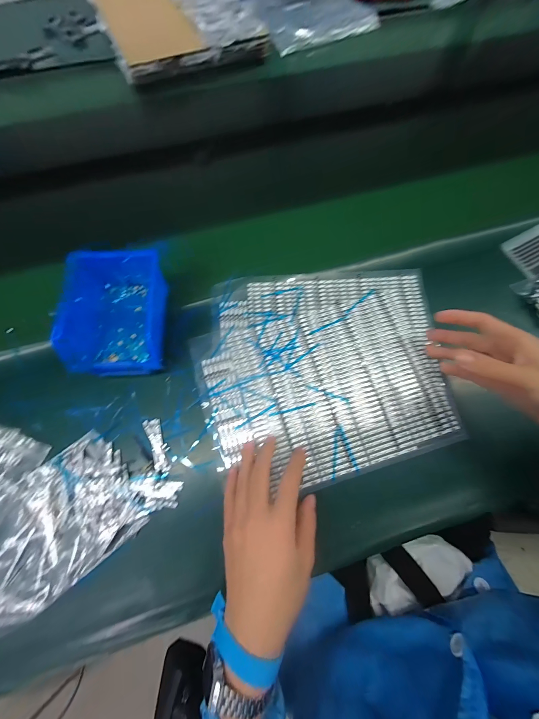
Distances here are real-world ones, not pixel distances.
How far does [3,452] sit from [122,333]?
7.44 inches

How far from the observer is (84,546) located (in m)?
0.307

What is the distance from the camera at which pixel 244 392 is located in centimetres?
36.5

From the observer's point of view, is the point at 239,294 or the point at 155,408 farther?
the point at 239,294

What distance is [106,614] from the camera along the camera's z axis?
30.1 centimetres

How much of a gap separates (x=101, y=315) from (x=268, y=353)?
0.220 m

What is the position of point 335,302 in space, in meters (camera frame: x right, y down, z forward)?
(0.094, -0.082, 0.407)

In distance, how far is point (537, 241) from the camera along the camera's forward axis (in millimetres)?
432

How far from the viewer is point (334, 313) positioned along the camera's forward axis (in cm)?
40.0

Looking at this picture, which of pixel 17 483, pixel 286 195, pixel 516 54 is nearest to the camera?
pixel 17 483

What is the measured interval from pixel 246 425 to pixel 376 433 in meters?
0.162

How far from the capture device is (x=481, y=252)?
0.453 metres

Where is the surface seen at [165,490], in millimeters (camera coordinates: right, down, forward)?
(-120, 152, 329)

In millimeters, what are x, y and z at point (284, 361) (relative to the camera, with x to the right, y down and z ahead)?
(20, 3, 378)

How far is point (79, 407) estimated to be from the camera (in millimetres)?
365

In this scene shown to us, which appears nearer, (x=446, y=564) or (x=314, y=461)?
(x=314, y=461)

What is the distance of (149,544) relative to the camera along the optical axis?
31.9 cm

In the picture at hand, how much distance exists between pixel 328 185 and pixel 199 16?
1.596 ft

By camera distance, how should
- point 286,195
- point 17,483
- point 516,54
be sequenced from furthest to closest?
1. point 516,54
2. point 286,195
3. point 17,483

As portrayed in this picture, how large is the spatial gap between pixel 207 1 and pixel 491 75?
1.214 meters

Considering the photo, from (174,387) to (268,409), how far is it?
0.125 meters

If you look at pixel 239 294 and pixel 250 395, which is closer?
pixel 250 395

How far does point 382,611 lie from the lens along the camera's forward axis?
372 mm
